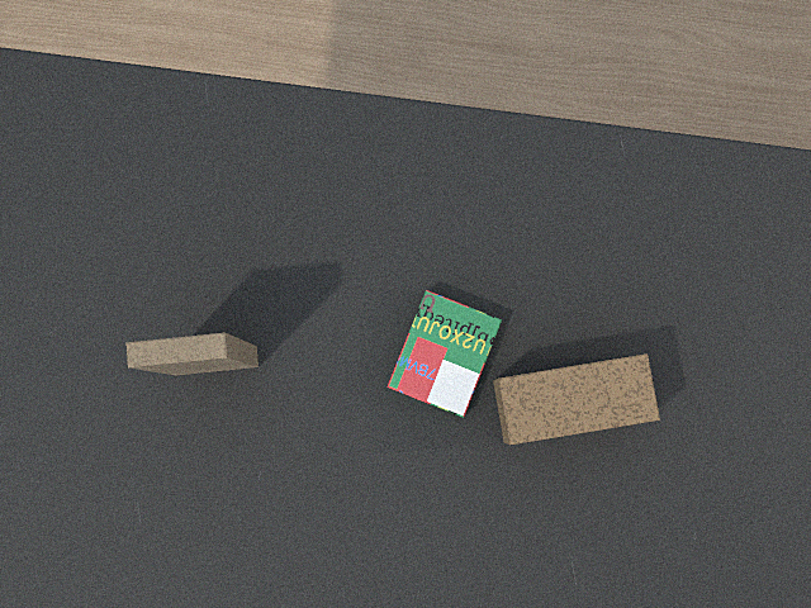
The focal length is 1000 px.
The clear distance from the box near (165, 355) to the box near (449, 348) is 0.081 metres.
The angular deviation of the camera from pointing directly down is 6°.
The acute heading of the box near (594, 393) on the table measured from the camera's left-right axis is 9°.
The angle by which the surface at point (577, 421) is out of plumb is 90°.
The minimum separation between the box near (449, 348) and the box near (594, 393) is 0.009 metres.
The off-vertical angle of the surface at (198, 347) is 90°.
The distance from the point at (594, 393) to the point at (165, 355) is 0.241 metres.
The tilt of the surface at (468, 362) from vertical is 90°.
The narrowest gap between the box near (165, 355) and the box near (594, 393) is 0.145 metres.
